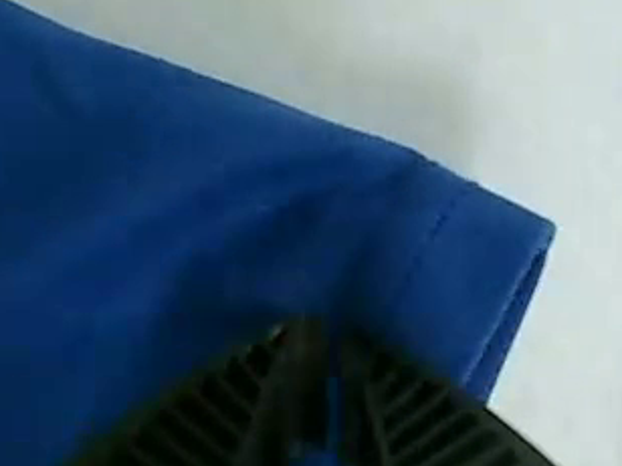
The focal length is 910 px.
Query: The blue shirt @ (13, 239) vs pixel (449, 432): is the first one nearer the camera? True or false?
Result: false
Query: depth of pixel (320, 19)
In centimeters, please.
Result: Approximately 15.0 centimeters.
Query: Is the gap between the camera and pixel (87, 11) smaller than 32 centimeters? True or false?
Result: true
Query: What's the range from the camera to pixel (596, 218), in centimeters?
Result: I'd estimate 15.4 centimeters.
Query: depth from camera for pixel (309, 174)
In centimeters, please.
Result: Roughly 14.6 centimeters from the viewpoint.
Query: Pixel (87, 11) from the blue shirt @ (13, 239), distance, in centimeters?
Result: Roughly 3.9 centimeters in a straight line.
